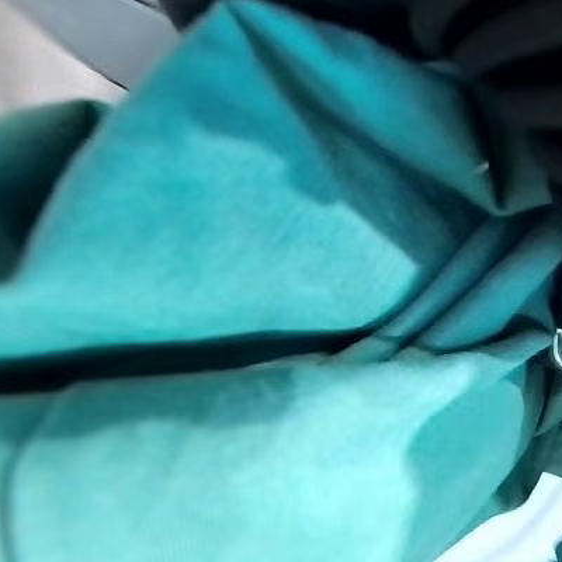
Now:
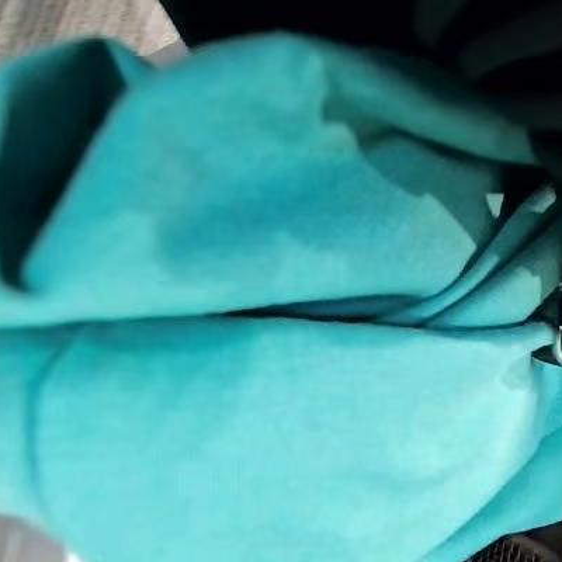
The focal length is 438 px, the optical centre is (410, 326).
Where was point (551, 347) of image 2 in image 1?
on the gripper
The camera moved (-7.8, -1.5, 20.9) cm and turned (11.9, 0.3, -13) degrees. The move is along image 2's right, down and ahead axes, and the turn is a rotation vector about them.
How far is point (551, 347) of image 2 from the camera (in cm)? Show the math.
Same point in image 1: it moves with the camera, so can't triangulate
Depth ≈ 9.2 cm
